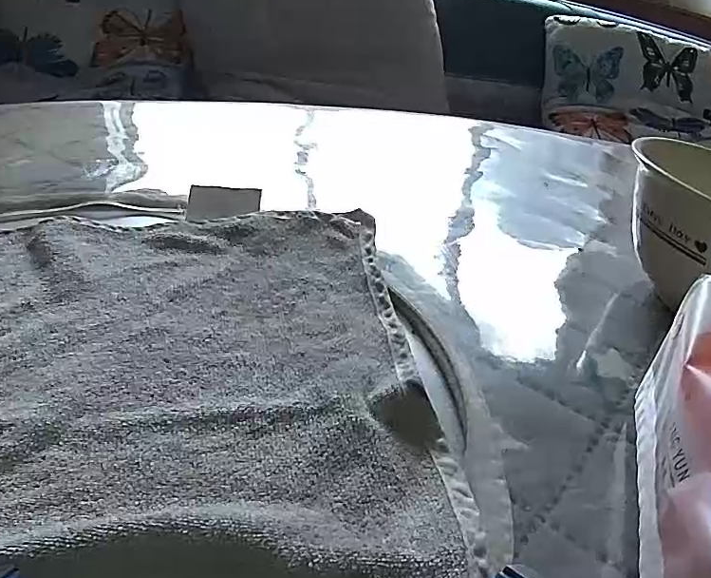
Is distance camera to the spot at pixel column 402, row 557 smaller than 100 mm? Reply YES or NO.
NO
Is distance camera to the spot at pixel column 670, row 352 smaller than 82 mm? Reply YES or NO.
NO
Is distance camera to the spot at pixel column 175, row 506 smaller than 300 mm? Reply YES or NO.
YES
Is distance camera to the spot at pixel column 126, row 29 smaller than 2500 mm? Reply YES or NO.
YES
